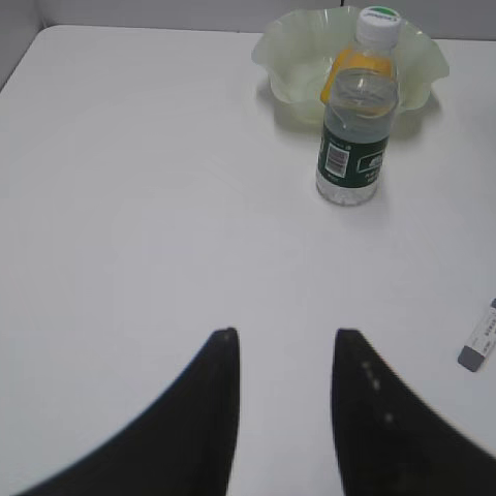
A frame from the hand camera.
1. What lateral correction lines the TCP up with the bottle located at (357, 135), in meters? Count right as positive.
+0.063
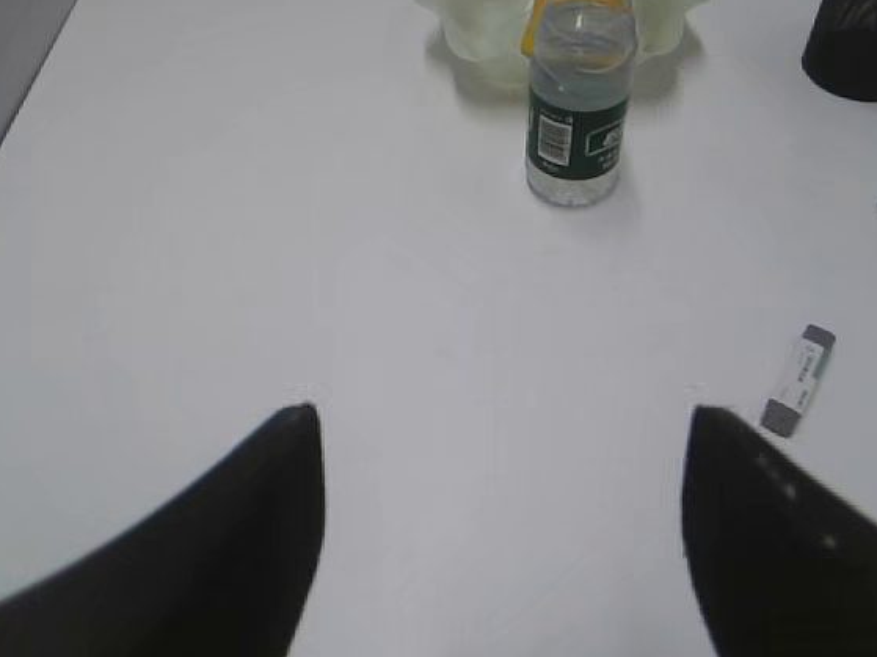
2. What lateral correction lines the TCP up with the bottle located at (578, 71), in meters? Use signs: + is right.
+0.045
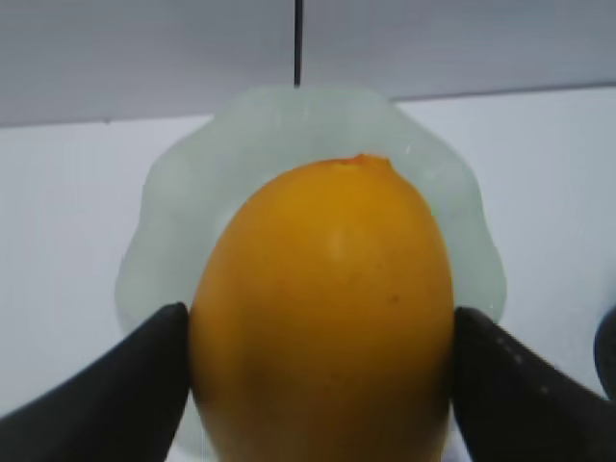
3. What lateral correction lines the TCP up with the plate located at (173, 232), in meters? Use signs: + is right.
-0.082
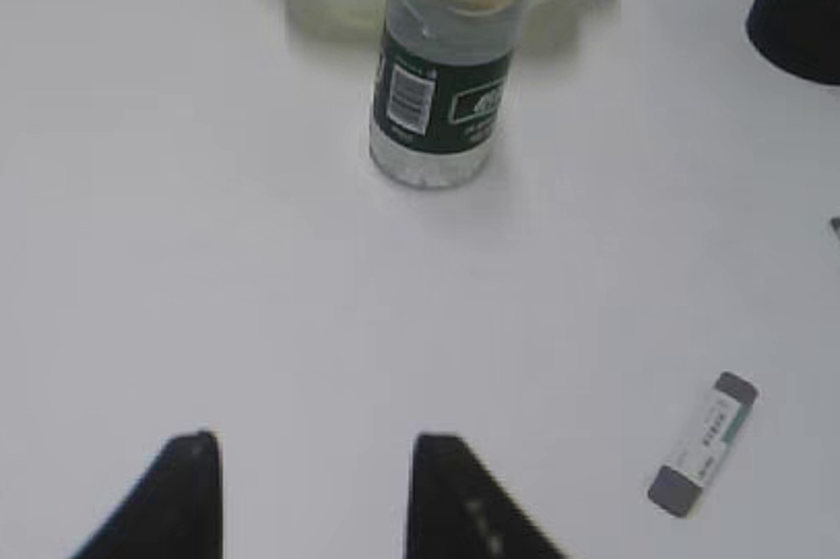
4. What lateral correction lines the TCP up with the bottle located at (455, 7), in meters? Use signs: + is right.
+0.061
